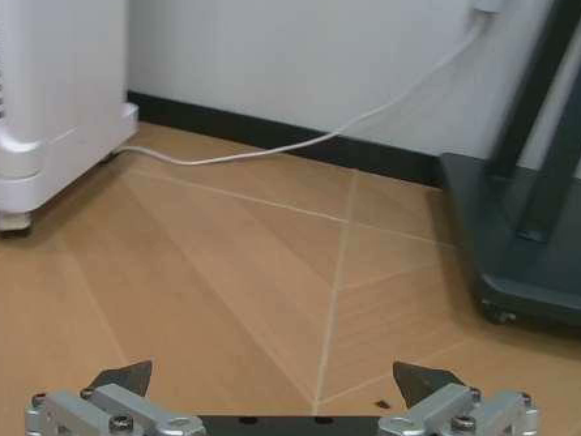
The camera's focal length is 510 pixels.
Point <250, 182> further away than the floor seen at <227, 278>? Yes or no?
yes

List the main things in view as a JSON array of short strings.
["white appliance", "white cable", "wall", "black baseboard", "wood-look floor", "dark metal stand", "gripper"]

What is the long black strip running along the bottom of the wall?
A baseboard

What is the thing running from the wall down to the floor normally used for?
Carrying electrical power

By what amount is point <375, 265> deeper than point <375, 329>? In centimetres, please.
12.7 cm

